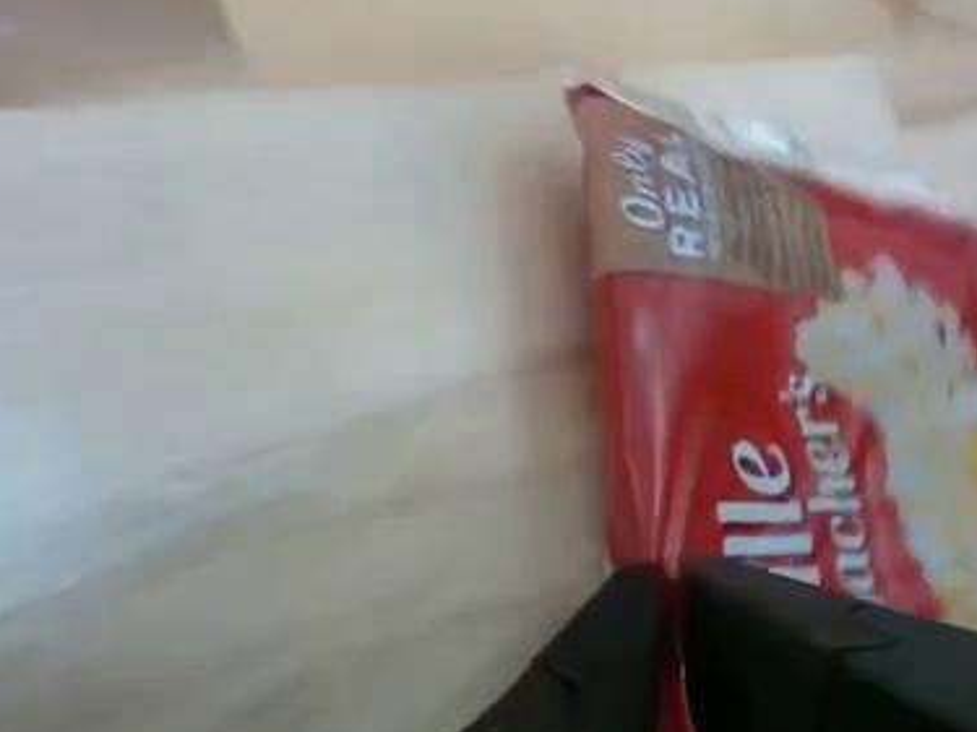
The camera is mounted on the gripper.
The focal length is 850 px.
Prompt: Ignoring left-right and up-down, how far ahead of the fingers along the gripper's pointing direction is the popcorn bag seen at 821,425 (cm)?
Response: 2.7

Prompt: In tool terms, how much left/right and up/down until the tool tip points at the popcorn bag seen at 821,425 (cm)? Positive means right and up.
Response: (2.6, 1.5)

